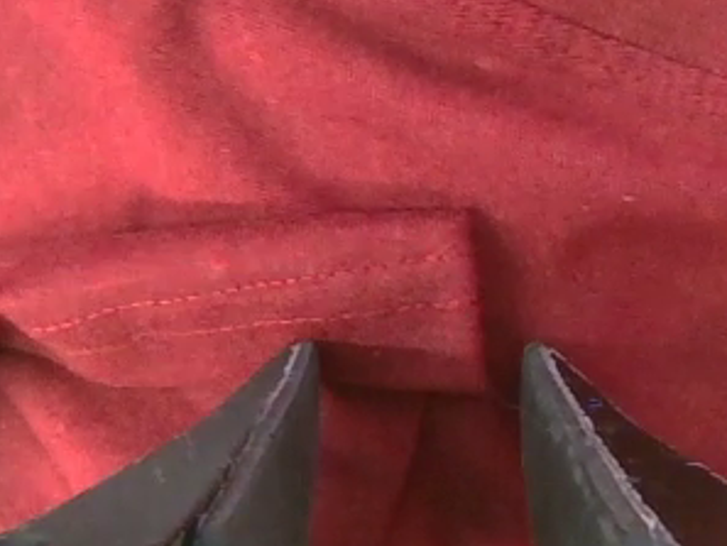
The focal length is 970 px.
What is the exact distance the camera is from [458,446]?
0.501 ft

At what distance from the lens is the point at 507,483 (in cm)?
15.3

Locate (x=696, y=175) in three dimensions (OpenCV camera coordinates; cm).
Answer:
(4.7, -1.4, 13.2)

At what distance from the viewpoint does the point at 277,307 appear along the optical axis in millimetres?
144

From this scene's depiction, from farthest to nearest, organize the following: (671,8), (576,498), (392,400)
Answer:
(392,400) > (671,8) > (576,498)

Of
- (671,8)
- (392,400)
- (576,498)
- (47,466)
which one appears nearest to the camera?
(576,498)

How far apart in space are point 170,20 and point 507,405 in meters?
0.078

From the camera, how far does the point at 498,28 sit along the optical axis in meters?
0.134

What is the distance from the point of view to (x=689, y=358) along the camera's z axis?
0.139 meters

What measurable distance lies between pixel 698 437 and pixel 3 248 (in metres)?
0.116

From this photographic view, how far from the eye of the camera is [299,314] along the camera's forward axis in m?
0.144

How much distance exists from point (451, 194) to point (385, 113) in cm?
1.5

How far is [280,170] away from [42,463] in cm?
6.9

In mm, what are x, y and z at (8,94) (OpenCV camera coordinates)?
(-57, -29, 158)

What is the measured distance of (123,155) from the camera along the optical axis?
15.4cm

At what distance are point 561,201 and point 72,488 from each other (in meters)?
0.093

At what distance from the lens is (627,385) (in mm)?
143

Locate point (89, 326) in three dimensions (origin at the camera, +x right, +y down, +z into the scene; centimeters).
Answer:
(-4.1, 0.8, 15.0)

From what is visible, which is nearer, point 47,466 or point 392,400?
point 392,400

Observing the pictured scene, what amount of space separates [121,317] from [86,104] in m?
0.034

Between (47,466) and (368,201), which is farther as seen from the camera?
(47,466)

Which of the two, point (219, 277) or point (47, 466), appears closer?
point (219, 277)

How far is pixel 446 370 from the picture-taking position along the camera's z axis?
143mm
